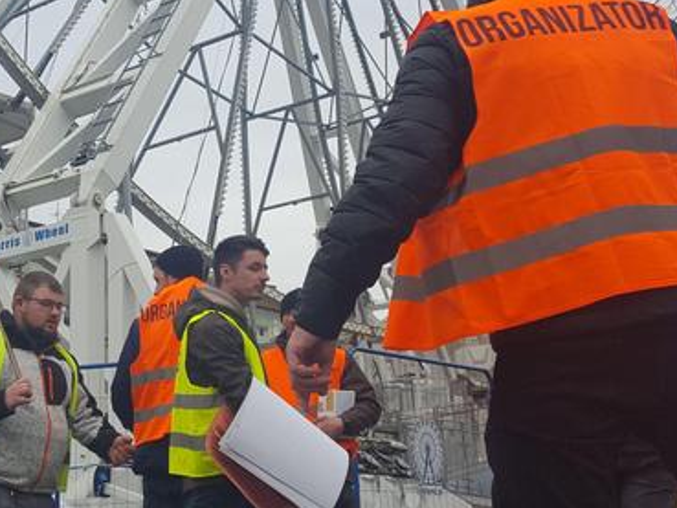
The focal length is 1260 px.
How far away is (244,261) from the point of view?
5140 millimetres

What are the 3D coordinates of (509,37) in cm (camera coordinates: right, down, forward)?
(34, -44, 256)

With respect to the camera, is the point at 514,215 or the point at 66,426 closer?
the point at 514,215

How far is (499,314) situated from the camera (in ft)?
7.96

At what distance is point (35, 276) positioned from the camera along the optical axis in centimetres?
489

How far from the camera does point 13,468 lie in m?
4.45

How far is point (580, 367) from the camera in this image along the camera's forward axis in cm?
234

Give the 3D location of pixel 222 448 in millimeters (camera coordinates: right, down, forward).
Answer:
(-326, 547, 3557)

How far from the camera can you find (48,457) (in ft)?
15.0

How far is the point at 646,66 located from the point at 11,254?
23.9 ft

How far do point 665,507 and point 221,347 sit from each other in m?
1.81

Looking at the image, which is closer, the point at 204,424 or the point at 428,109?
the point at 428,109

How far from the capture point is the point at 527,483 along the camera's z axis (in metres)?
2.34

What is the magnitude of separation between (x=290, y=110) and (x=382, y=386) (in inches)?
263

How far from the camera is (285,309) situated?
21.6 ft

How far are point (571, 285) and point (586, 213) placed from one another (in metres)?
0.15

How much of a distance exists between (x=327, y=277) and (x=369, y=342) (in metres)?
9.65

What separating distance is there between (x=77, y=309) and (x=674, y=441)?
6.80 metres

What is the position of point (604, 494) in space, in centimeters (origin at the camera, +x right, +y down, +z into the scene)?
(48, 43, 233)

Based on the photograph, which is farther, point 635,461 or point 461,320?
point 635,461

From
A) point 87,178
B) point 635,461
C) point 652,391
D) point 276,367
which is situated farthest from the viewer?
point 87,178

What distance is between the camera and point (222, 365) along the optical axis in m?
4.41

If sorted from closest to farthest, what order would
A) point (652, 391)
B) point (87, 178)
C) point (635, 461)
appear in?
point (652, 391) → point (635, 461) → point (87, 178)
